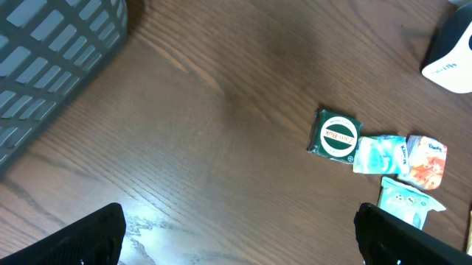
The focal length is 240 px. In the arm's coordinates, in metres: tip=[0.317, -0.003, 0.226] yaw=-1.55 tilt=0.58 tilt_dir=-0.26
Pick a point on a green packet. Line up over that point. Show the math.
Green packet: at (336, 129)
Going straight down, the gripper lands at: (206, 175)
Error right in the image ≈ 0.175 m
Error up in the image ≈ 0.064 m
Image right, in the arm's axes = (cos(yaw), sin(yaw)) = (cos(-1.55), sin(-1.55)) = (0.021, -1.000)
Image up, in the arm's axes = (-sin(yaw), cos(yaw)) = (1.000, 0.021)
Move = error right * image right + error up * image up = 0.175 * (0.021, -1.000) + 0.064 * (1.000, 0.021) = (0.068, -0.174) m
Goal = tip + move = (0.317, -0.003) + (0.068, -0.174) = (0.385, -0.177) m
Length of the move = sqrt(0.068^2 + (-0.174)^2) = 0.187 m
Lined up already (within 0.02 m)? 0.187 >= 0.02, so no
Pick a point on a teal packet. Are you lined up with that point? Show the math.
Teal packet: at (380, 158)
Going straight down, the gripper lands at: (206, 175)
Error right in the image ≈ 0.239 m
Error up in the image ≈ 0.024 m
Image right, in the arm's axes = (cos(yaw), sin(yaw)) = (cos(-1.55), sin(-1.55)) = (0.021, -1.000)
Image up, in the arm's axes = (-sin(yaw), cos(yaw)) = (1.000, 0.021)
Move = error right * image right + error up * image up = 0.239 * (0.021, -1.000) + 0.024 * (1.000, 0.021) = (0.029, -0.238) m
Goal = tip + move = (0.317, -0.003) + (0.029, -0.238) = (0.346, -0.241) m
Length of the move = sqrt(0.029^2 + (-0.238)^2) = 0.240 m
Lined up (within 0.02 m)? 0.240 >= 0.02, so no
